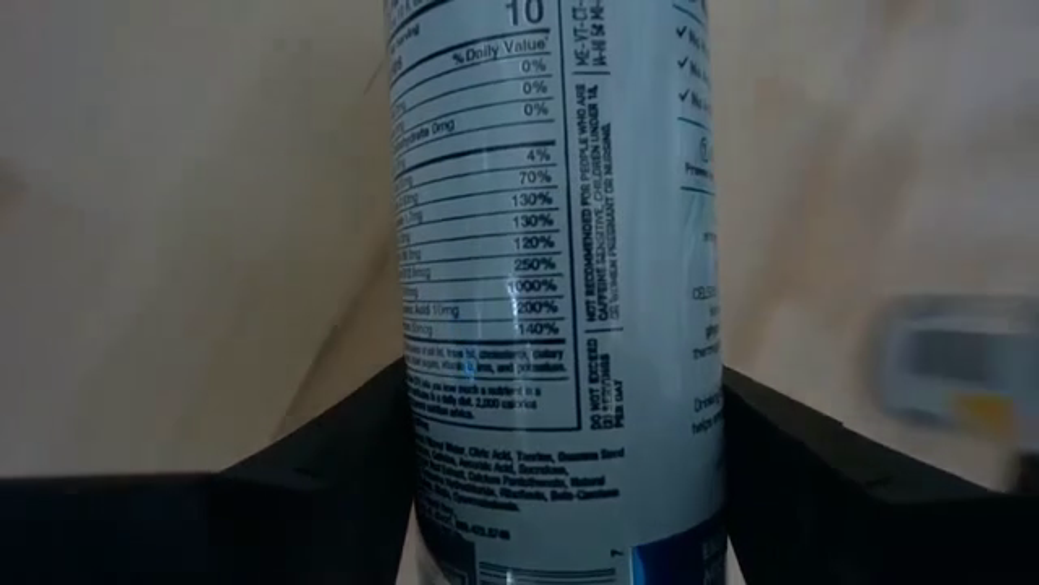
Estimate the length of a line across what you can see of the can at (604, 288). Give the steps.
Actual size ≈ 4.9 cm
Edges: (402, 298), (715, 284)
Size in the image = √((715 − 402)² + (298 − 284)²) = 313 px
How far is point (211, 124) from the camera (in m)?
0.124
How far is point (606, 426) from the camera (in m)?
0.071
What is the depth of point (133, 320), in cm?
11.8
